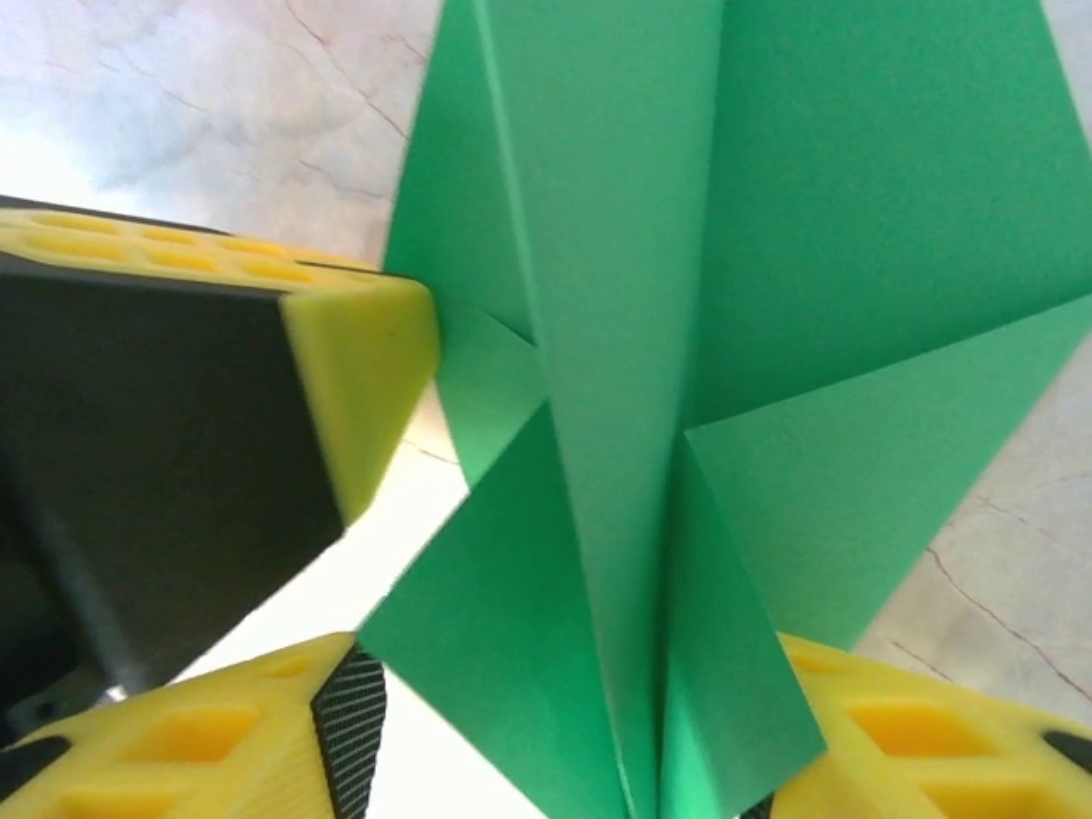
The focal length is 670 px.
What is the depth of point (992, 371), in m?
0.08
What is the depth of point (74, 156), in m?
0.18
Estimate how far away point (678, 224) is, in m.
0.09
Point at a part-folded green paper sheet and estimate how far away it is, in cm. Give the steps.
Pixel: (753, 255)
Edges: (446, 409), (1029, 409)
Apparent size = 1029 - 446 = 583 px
Real size ≈ 8.8 cm
Depth = focal length × real size / apparent size = 670 × 8.8 / 583 = 10.1 cm
